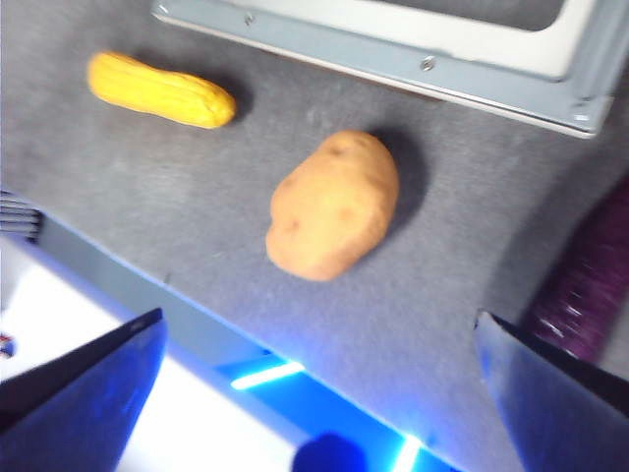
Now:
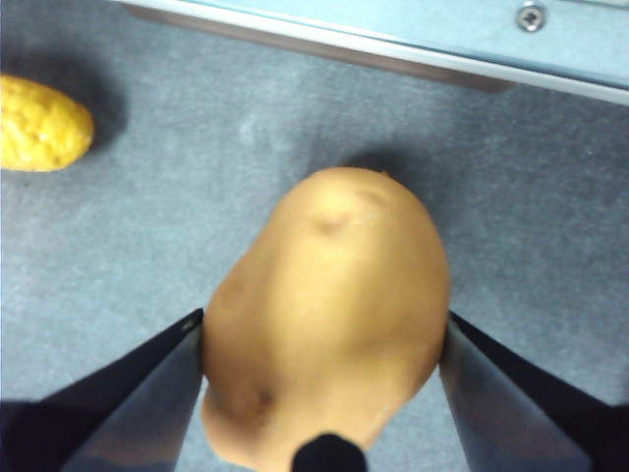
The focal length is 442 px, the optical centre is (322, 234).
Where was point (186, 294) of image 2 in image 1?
[266, 201]
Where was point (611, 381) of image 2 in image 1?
[484, 269]
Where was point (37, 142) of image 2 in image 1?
[209, 111]
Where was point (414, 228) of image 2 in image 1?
[364, 156]
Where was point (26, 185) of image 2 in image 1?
[197, 136]
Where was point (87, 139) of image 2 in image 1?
[232, 113]
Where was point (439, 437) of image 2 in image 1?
[386, 292]
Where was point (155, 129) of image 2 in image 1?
[265, 111]
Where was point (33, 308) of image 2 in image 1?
[190, 202]
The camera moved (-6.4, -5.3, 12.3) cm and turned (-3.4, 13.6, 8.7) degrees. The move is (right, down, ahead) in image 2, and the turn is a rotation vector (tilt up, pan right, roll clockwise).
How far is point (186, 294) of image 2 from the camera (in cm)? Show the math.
Same point in image 1: (266, 201)
Lens distortion: small
With the camera's turn undone = (266, 201) rotated by (3.4, -13.6, -8.7) degrees = (147, 189)
Shift in y = 189 - 294 = -105 px
Pixels from centre = 189 - 234 = -45 px
Depth = (focal length × move down - pixels from centre × move ahead) / shift = (442 × (-5.3) - (-45) × 12.3) / (-105) = (-2342.6 - (-553.5)) / (-105) = -1789.1 / (-105) = 17.0 cm
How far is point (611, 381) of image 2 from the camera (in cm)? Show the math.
Same point in image 1: (484, 269)
Lens distortion: small
With the camera's turn undone = (484, 269) rotated by (3.4, -13.6, -8.7) degrees = (374, 226)
Shift in x = 374 - 611 = -237 px
Pixels from centre = 374 - 322 = 52 px
Depth = (focal length × move right - pixels from centre × move ahead) / shift = (442 × (-6.4) - 52 × 12.3) / (-237) = (-2828.8 - 639.6) / (-237) = -3468.4 / (-237) = 14.6 cm
